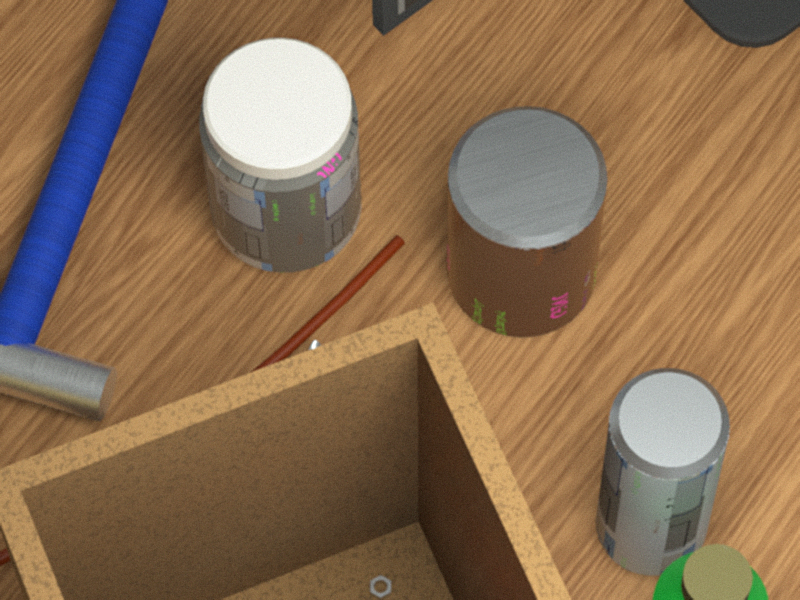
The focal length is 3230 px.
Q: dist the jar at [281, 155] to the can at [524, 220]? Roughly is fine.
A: The actual distance between the jar at [281, 155] and the can at [524, 220] is close to 0.1 meters.
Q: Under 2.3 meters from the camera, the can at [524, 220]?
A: Yes.
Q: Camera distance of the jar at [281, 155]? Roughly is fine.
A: The camera depth at the jar at [281, 155] is 1.5 meters.
